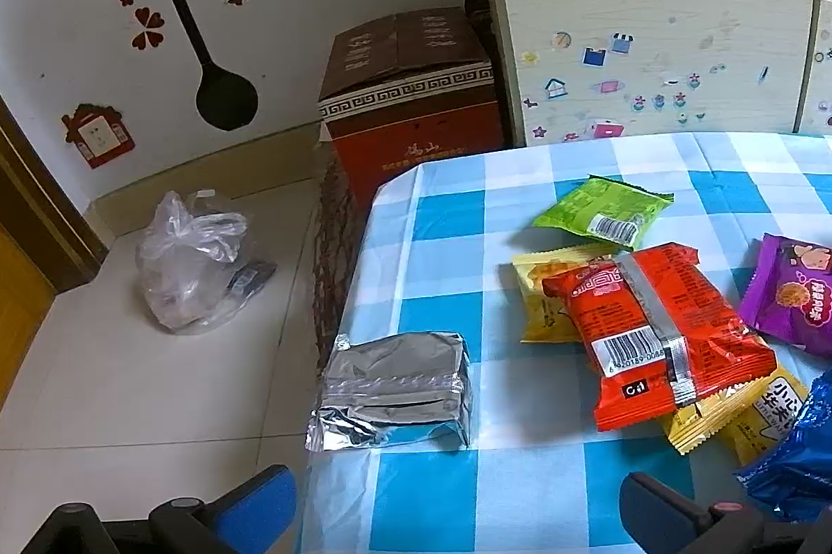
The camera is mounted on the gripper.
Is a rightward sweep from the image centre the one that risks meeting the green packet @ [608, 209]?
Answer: yes
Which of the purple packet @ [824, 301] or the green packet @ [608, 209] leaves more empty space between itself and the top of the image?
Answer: the purple packet
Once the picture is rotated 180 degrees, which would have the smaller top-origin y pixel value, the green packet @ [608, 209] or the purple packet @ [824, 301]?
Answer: the purple packet
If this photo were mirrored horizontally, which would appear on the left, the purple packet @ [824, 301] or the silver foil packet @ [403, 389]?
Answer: the purple packet
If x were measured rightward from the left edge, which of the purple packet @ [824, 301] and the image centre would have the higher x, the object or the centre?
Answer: the object
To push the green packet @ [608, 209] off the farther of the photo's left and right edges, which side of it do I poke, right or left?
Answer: right
